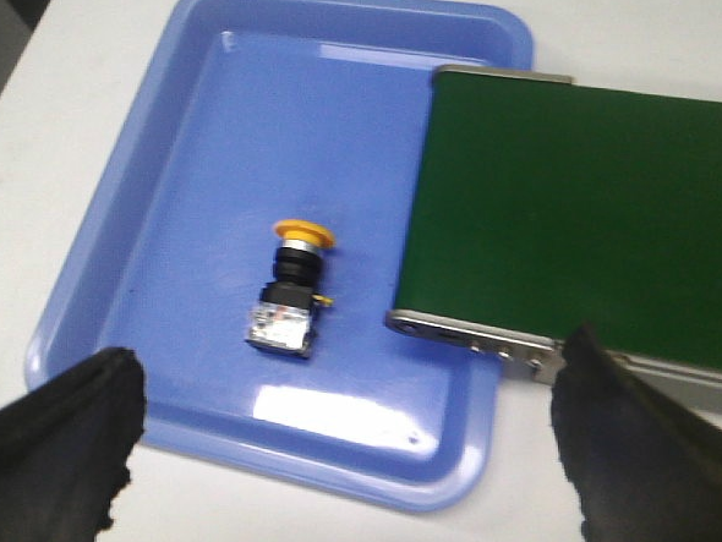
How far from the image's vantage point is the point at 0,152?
1.448ft

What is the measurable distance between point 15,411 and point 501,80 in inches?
12.73

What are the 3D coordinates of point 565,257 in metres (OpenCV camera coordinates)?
(0.102, -0.007, 0.300)

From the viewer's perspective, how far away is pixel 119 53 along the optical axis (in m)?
0.470

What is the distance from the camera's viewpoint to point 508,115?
33.5 cm

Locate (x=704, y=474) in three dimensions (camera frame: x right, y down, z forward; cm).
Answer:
(3.8, 2.3, 6.8)

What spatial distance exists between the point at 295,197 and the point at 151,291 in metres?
0.112

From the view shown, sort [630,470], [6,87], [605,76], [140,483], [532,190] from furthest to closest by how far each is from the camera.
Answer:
[6,87], [605,76], [140,483], [532,190], [630,470]

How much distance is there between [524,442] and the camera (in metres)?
0.336

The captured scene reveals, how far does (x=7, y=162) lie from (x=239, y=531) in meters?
0.311

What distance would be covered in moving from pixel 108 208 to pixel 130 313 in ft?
0.223

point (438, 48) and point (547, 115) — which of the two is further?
point (438, 48)

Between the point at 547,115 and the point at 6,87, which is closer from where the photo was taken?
the point at 547,115

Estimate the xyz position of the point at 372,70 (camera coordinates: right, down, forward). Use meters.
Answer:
(0.009, -0.149, 0.441)

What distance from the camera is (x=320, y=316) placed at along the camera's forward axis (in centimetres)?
37.0

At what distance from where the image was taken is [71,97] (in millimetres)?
456

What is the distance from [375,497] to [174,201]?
0.236 metres

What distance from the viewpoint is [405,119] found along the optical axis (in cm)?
42.1

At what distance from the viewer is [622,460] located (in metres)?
0.085

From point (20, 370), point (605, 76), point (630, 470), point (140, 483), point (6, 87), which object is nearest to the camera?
point (630, 470)

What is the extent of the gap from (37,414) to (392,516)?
280 millimetres

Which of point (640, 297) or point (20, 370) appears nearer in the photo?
point (640, 297)

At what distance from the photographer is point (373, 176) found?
0.405 metres
